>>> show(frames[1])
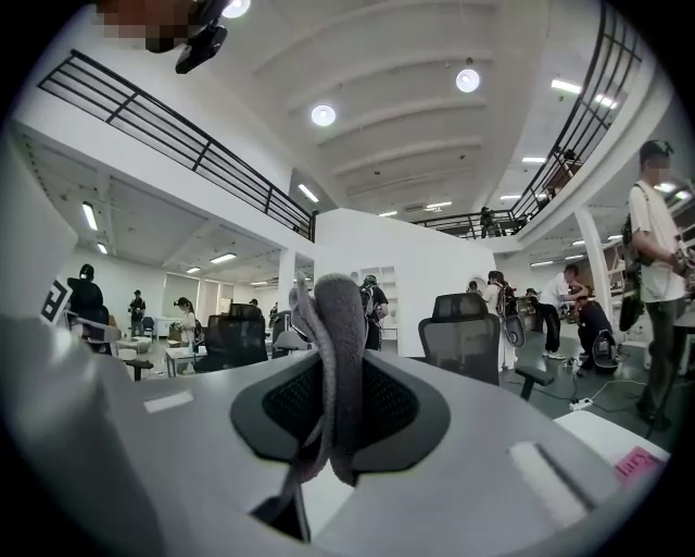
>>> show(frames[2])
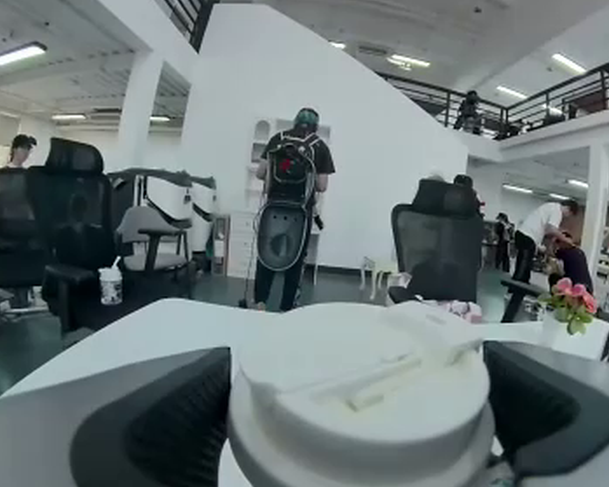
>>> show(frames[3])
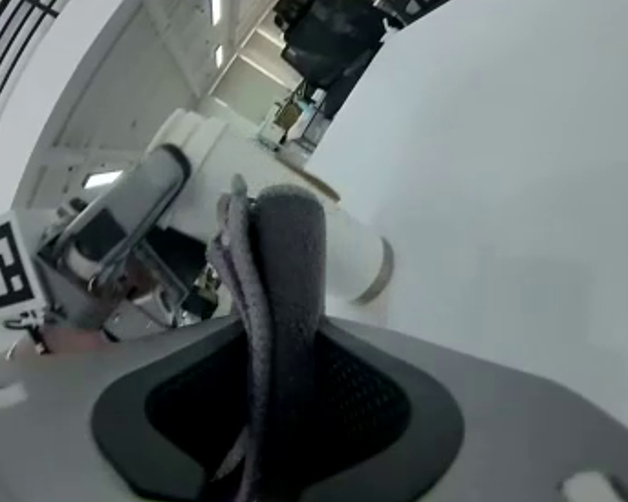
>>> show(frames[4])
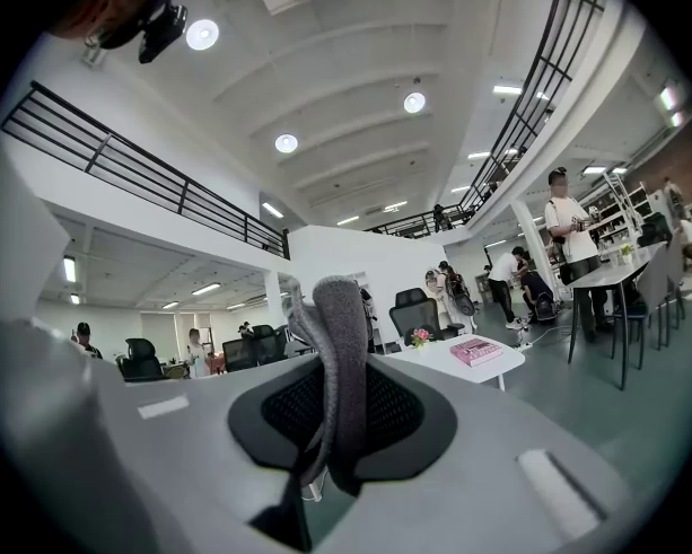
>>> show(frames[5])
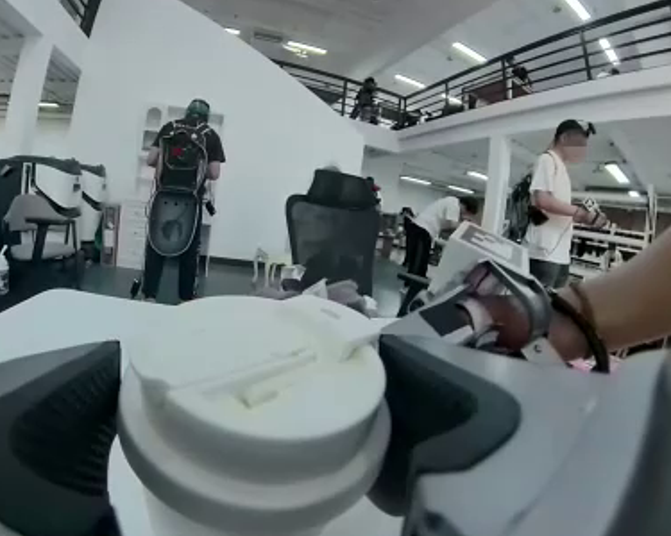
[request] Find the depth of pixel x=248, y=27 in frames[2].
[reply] About 3.0m
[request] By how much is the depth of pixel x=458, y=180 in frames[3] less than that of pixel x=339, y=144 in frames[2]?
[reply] 2.9m
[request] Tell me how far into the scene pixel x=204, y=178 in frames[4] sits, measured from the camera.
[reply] About 2.5m
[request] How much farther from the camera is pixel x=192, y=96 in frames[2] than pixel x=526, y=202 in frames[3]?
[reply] 3.1m
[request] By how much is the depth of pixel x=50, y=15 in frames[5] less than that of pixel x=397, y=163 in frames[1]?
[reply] 4.5m
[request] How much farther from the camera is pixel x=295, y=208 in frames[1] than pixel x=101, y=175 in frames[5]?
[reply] 2.3m
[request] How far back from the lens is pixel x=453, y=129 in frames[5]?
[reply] About 4.5m
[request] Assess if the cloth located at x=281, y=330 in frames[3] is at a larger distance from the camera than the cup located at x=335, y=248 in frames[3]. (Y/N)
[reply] N
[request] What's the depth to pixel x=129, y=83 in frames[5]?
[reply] About 2.0m
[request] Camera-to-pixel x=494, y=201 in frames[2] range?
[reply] About 5.7m
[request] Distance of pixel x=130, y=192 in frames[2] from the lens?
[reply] About 2.1m
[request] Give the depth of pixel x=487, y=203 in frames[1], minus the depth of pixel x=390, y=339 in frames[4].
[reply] 1.9m
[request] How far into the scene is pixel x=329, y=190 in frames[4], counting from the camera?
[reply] About 6.9m
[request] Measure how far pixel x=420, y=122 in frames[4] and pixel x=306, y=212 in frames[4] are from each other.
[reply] About 5.7m
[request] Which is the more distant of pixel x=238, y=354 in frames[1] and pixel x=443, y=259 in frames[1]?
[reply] Pixel x=443, y=259 in frames[1]
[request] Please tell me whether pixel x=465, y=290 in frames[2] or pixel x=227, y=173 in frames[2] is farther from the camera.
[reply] Pixel x=227, y=173 in frames[2]
